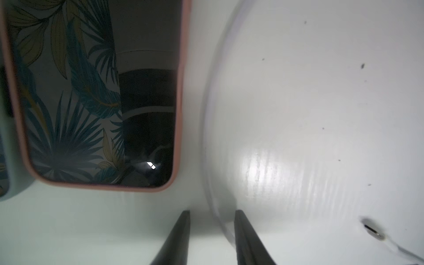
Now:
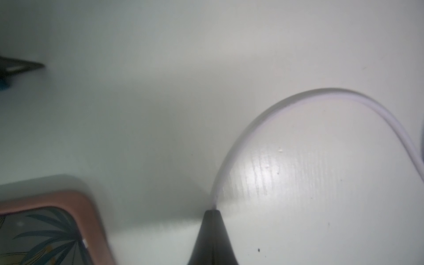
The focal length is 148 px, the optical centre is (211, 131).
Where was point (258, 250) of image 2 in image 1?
[362, 65]
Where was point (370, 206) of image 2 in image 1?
out of view
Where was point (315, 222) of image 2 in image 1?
out of view
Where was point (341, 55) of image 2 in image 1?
out of view
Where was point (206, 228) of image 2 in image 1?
moved
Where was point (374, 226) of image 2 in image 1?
out of view
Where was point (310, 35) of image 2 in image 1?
out of view
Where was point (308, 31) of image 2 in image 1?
out of view
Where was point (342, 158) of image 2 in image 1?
out of view
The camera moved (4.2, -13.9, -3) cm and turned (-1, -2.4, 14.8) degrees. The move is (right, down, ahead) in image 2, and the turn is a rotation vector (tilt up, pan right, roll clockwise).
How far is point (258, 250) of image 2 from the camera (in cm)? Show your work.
In image 1: (362, 65)
Lens distortion: small, but non-square pixels can throw off triangulation
Depth by eye ~ 10.9 cm
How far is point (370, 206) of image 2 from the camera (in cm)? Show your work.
In image 1: out of view, so can't triangulate
Depth by eye ~ 10.8 cm
